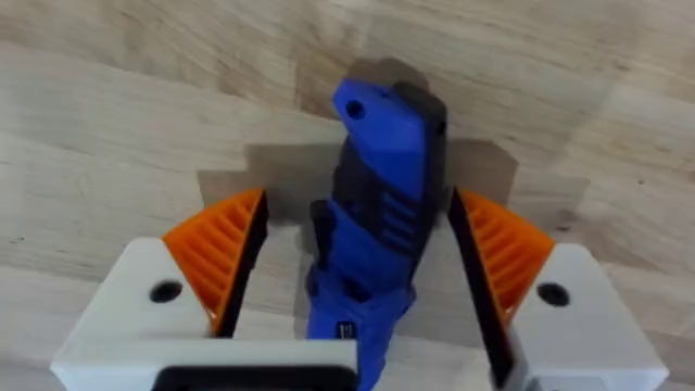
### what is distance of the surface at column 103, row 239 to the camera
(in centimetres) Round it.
23

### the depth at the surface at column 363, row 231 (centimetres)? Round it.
18

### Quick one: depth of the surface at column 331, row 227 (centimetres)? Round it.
19

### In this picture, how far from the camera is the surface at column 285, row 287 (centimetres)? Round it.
25

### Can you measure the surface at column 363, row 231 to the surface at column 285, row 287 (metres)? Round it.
0.09

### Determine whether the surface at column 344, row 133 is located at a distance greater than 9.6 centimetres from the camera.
yes

